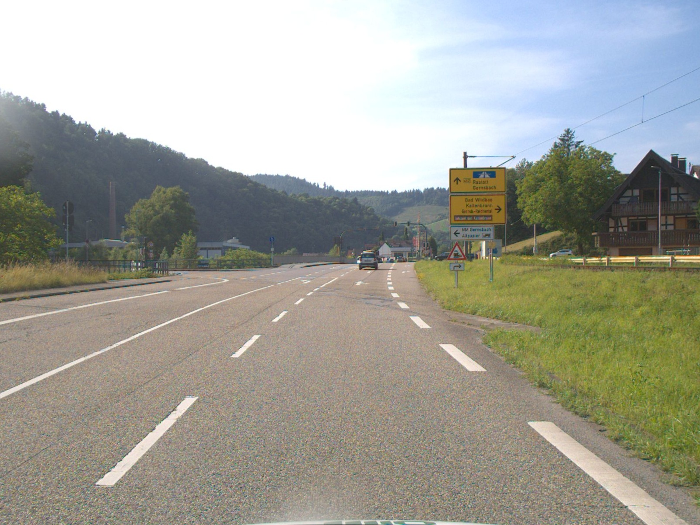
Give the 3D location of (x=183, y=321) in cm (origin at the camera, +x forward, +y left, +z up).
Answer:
(1474, 348, -118)

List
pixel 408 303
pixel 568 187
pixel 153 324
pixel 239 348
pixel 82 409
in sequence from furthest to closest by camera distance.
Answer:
pixel 568 187 → pixel 408 303 → pixel 153 324 → pixel 239 348 → pixel 82 409

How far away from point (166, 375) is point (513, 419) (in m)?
4.12

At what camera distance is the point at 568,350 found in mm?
9617

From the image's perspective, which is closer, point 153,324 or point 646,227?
point 153,324

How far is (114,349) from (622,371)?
703 cm

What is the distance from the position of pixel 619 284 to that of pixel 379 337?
8567mm

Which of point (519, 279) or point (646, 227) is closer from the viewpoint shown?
point (519, 279)

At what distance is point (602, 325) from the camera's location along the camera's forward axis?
42.7 feet

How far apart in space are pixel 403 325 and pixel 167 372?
7.21 meters

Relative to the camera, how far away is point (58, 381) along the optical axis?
766 cm

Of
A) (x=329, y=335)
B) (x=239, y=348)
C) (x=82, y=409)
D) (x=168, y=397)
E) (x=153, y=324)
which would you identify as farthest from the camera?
(x=153, y=324)

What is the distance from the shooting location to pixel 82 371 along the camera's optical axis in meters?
8.53

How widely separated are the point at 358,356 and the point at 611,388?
152 inches

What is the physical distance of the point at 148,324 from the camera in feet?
45.3

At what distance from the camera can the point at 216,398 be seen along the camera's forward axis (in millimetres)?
7211

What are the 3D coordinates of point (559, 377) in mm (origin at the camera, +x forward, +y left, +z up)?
(8291, -2452, -1282)

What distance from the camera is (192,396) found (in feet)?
23.9

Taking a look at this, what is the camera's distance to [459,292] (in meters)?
21.4

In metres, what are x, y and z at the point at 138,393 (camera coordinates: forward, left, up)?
(7.31, 2.20, -1.30)

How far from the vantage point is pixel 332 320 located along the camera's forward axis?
15.8 meters

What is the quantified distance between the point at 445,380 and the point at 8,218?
41.1 meters

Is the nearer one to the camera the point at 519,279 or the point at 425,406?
the point at 425,406
